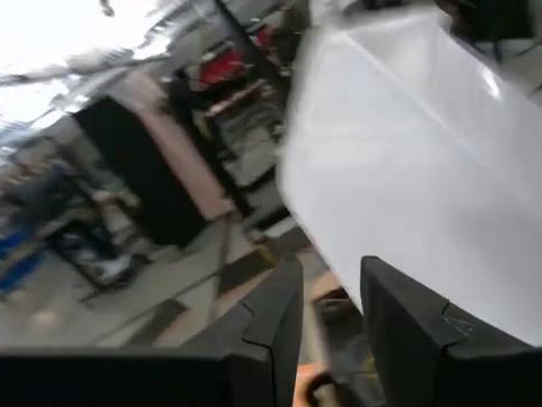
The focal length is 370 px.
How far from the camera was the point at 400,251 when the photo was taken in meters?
0.164

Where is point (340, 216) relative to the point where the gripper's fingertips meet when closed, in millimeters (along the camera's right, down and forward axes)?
(15, -14, 67)

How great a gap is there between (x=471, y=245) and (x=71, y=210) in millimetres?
5107

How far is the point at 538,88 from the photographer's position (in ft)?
8.777

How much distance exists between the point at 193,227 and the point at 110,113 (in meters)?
1.421

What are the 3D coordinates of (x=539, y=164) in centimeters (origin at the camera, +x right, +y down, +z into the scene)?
(12.9, -1.9, 16.5)

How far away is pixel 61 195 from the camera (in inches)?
179.05

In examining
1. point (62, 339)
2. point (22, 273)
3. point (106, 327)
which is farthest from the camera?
point (22, 273)

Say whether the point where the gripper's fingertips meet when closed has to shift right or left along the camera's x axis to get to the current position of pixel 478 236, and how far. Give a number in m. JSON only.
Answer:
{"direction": "right", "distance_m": 0.076}

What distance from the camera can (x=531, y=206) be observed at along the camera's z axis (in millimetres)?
160

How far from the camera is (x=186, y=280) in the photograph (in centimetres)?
349.9

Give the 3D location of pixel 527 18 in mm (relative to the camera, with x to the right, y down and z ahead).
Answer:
(2574, -1852, 3458)

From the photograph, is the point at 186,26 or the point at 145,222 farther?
the point at 186,26

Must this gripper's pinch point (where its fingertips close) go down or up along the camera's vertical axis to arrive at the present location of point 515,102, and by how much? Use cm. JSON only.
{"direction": "up", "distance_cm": 7.2}

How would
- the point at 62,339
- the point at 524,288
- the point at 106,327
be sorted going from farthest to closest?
the point at 62,339, the point at 106,327, the point at 524,288

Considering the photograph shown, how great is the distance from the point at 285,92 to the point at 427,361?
1054 millimetres

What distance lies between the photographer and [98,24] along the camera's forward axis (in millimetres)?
4535

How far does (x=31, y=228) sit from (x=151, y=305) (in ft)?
7.701

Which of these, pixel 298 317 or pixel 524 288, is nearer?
pixel 298 317

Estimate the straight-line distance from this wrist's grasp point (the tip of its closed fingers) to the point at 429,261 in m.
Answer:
0.075

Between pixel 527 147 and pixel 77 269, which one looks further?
pixel 77 269

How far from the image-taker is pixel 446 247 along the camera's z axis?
16.0 cm

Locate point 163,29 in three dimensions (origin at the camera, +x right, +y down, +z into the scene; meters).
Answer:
(-1.330, -2.153, 4.657)

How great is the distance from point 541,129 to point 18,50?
5538 mm

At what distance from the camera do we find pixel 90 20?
14.804 feet

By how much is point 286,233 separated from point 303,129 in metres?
0.991

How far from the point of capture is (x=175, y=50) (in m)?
4.727
